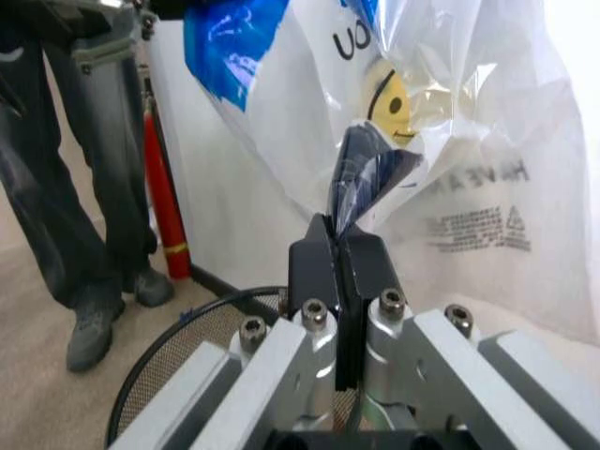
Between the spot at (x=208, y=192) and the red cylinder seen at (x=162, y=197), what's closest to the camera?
the spot at (x=208, y=192)
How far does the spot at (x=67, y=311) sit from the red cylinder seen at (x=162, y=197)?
43.2 cm
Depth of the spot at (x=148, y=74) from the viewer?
89.6 cm
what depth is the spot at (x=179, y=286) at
102.9 cm
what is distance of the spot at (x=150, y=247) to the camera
100.8 cm
